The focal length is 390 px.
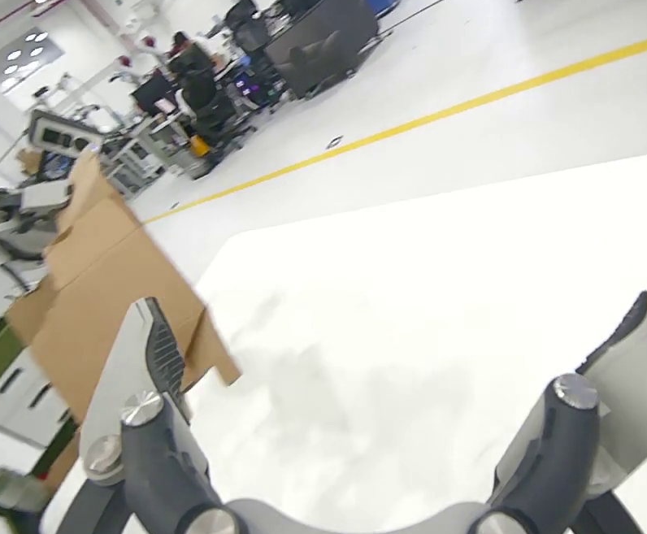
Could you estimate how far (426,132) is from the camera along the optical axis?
2.01 metres

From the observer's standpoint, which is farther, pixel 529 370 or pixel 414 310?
pixel 414 310

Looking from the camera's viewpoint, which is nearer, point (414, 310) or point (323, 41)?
point (414, 310)

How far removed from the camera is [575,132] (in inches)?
51.17

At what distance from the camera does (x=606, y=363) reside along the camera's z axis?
72mm

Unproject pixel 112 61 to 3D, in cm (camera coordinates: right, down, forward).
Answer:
(-319.5, -308.4, 611.3)

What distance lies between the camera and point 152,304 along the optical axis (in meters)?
0.11

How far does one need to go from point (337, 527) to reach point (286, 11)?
386.3 centimetres

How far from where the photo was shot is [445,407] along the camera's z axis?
0.31 m

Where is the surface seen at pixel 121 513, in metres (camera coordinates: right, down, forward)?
(-0.041, 0.050, 0.079)

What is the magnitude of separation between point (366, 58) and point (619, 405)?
3.98 m

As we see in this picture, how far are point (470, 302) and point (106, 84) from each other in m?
7.04

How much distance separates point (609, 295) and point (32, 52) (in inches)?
309.44

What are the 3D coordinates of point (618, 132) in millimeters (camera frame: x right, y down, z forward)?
(974, -454, 1164)

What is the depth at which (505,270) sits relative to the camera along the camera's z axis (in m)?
0.35

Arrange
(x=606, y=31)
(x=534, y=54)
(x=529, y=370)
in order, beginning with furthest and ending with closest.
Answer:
(x=534, y=54), (x=606, y=31), (x=529, y=370)

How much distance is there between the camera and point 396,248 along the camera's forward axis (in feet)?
1.59

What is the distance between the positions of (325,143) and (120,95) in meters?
4.58

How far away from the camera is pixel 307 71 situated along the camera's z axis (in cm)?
346.8

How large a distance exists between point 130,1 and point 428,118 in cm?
613.3

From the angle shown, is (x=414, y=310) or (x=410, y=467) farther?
(x=414, y=310)

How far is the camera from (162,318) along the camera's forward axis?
112 millimetres

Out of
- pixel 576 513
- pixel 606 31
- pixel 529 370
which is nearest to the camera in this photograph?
pixel 576 513
